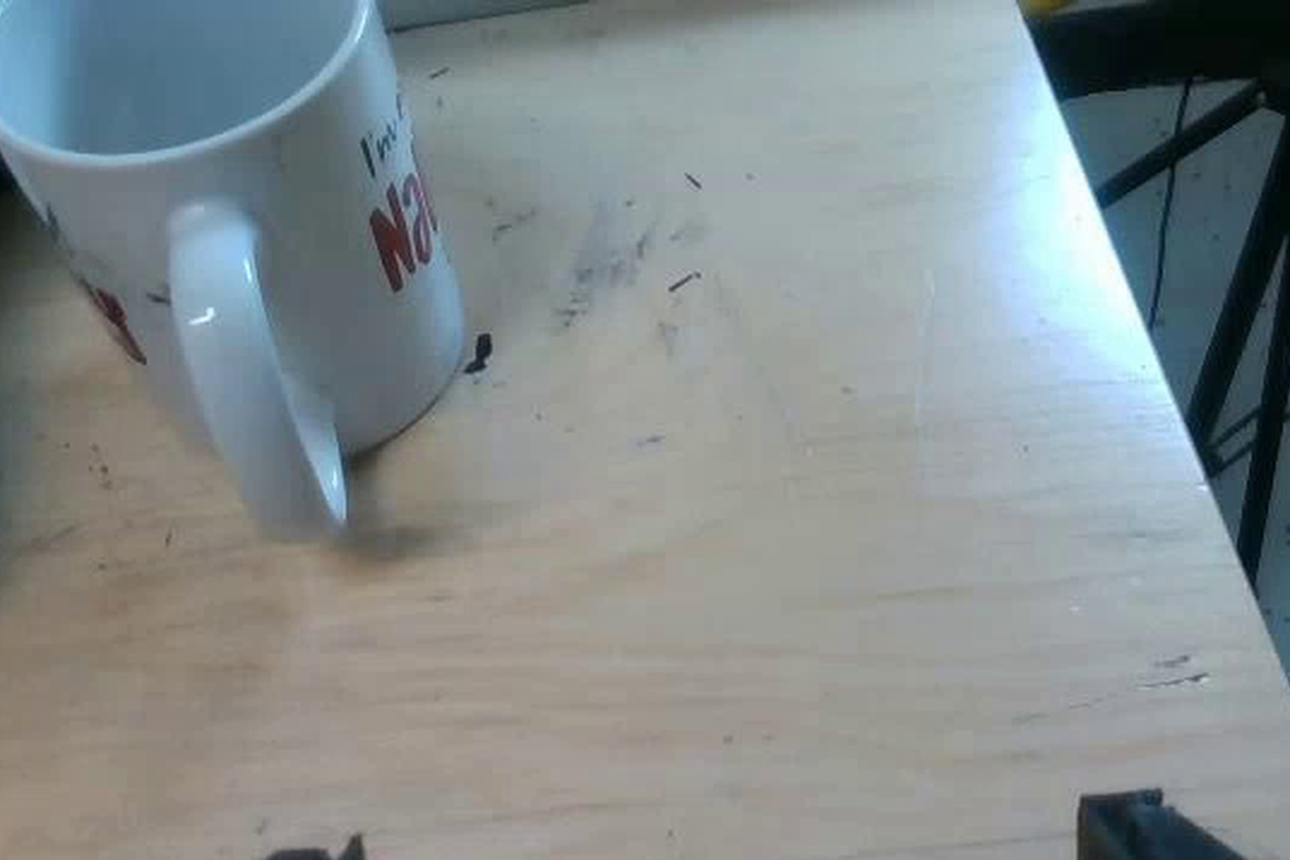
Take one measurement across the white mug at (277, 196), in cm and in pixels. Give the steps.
Real span ≈ 7.7 cm
Edge pixels: (99, 306), (406, 118)
Span in pixels = √((406 − 99)² + (306 − 118)²) = 360 px
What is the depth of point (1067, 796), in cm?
29.6
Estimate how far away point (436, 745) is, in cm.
31.3
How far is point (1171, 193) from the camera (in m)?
1.420
